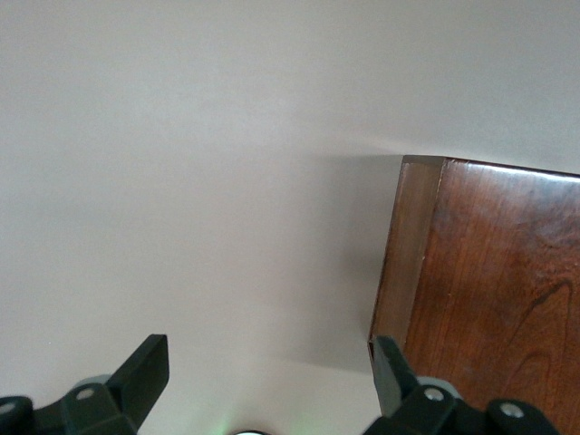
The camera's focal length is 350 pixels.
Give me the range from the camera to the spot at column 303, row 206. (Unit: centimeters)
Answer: 60.9 centimetres
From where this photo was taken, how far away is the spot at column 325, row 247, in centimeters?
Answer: 61.9 centimetres
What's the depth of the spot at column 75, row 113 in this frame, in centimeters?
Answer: 61.5 centimetres
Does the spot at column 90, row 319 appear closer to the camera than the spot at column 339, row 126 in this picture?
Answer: no
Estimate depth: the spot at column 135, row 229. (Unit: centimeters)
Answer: 64.6 centimetres
